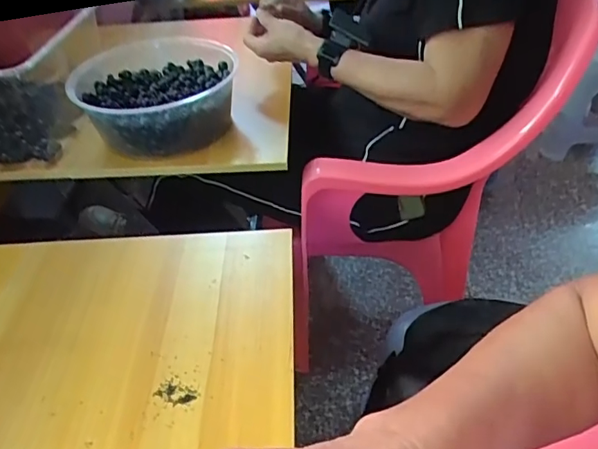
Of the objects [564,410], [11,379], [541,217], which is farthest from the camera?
[541,217]

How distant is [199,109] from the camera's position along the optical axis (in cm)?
67.5

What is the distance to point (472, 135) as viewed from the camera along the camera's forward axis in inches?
30.41

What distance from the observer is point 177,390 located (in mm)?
431

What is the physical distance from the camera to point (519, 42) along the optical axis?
2.233ft

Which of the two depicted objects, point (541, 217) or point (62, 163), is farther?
point (541, 217)

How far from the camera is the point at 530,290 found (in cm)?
115.3

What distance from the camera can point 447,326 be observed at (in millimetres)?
691

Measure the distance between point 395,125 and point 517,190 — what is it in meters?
0.761

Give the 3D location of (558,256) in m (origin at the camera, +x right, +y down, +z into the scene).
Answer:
(0.625, 0.077, 1.227)

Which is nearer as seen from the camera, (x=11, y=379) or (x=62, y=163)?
(x=11, y=379)

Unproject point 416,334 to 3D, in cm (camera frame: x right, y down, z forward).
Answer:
(16.1, 15.0, 69.6)

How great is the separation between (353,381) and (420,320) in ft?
1.197

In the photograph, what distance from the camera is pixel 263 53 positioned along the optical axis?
2.774 ft

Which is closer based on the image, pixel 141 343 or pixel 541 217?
pixel 141 343

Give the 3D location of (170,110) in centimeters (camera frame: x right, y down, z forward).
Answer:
(-17.0, -15.1, 67.6)

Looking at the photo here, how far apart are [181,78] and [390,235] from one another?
416 millimetres

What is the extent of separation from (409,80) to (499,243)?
0.658 metres

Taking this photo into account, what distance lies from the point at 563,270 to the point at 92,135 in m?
1.041

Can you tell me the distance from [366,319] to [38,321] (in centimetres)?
75.9

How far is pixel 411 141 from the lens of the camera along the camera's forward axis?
81.2 cm

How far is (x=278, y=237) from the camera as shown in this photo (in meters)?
0.568

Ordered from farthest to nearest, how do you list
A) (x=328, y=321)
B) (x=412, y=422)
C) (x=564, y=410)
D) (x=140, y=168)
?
(x=328, y=321), (x=140, y=168), (x=564, y=410), (x=412, y=422)
